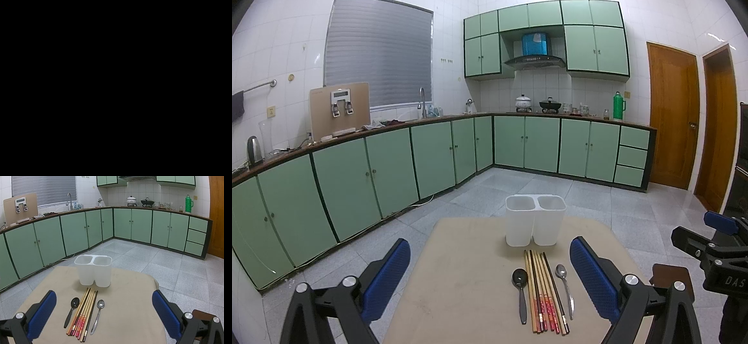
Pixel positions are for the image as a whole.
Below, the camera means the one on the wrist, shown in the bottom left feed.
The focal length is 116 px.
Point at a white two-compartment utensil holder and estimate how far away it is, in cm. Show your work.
Location: (93, 270)
Edges: (76, 269), (111, 272)
Apparent size = sqrt((111 - 76)^2 + (272 - 269)^2) = 35 px
Physical size: about 14.5 cm
Distance from the camera = focal length * physical size / apparent size = 116 * 14.5 / 35 = 48.1 cm
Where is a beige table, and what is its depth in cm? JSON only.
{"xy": [123, 334], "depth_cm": 30.0}
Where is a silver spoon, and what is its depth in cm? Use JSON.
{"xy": [97, 316], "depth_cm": 36.9}
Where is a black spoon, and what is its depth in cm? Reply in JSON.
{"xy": [71, 311], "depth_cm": 38.5}
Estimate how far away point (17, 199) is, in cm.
113.6
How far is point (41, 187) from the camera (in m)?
1.590
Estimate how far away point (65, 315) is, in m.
0.370
